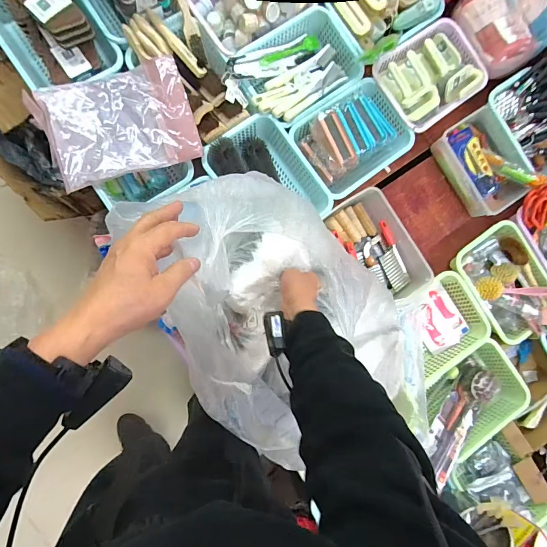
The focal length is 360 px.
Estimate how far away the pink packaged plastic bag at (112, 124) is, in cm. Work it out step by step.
Edges: (49, 143), (189, 104)
Actual size ≈ 34.5 cm
Size in the image = √((189 - 49)² + (143 - 104)²) = 145 px
Depth = focal length · actual size / size in the image = 360 · 34.5 / 145 = 85.7 cm
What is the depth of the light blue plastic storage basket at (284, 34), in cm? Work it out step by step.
Edges: (241, 89), (357, 43)
Actual size ≈ 33.0 cm
Size in the image = √((357 - 241)² + (89 - 43)²) = 125 px
Depth = focal length · actual size / size in the image = 360 · 33.0 / 125 = 95.0 cm
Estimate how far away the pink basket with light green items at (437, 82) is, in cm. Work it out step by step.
Edges: (391, 102), (472, 47)
Actual size ≈ 27.9 cm
Size in the image = √((472 - 391)² + (102 - 47)²) = 98 px
Depth = focal length · actual size / size in the image = 360 · 27.9 / 98 = 102.5 cm
